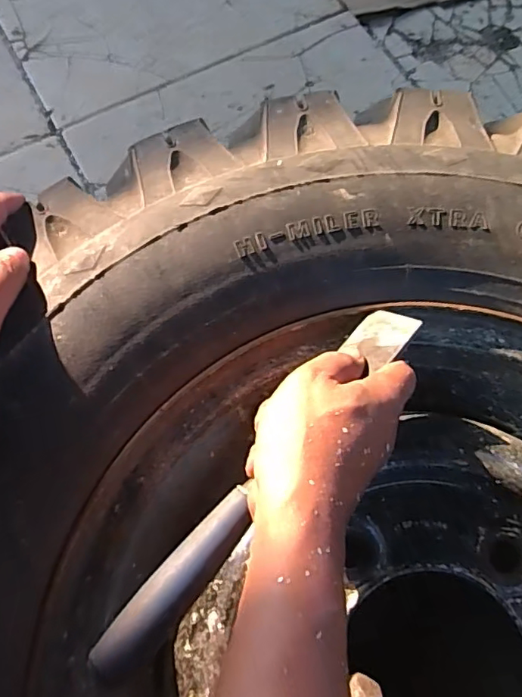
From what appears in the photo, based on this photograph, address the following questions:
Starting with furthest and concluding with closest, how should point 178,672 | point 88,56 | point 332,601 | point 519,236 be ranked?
point 88,56 > point 519,236 > point 178,672 > point 332,601

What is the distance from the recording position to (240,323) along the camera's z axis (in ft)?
1.139

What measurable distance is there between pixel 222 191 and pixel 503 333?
0.210 m

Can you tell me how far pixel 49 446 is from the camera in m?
0.318

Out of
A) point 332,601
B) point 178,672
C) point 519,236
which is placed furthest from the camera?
point 519,236

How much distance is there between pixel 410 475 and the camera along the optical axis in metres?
0.346

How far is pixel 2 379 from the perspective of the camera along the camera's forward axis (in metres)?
0.317

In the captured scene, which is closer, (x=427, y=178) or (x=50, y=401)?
(x=50, y=401)

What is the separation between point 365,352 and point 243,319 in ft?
0.263

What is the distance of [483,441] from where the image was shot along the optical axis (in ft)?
1.133

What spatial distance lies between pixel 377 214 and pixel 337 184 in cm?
3.2

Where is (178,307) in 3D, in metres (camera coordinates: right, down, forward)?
(-0.051, -0.025, 0.336)

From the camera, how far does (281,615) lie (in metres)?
0.209

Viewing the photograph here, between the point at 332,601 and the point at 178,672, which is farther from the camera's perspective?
the point at 178,672

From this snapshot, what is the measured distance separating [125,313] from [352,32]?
0.556m

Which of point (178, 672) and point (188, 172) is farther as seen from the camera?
point (188, 172)

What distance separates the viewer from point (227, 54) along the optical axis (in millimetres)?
670

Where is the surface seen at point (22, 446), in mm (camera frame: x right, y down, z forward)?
(-135, 56, 314)

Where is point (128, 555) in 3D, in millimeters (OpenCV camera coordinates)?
(-80, 126, 333)

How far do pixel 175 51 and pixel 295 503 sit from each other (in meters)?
0.618

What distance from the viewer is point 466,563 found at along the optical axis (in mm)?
330

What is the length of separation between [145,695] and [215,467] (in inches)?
5.40

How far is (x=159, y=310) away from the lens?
33.4 centimetres
